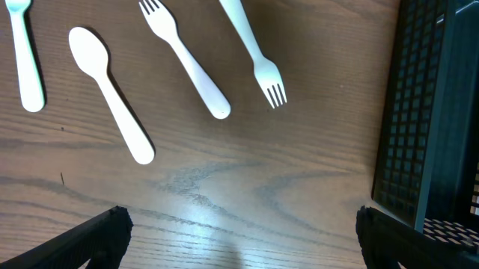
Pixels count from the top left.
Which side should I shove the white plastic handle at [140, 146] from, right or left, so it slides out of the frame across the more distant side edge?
left

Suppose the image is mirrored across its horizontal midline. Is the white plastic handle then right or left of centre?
left

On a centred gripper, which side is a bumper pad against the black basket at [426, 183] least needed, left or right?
left

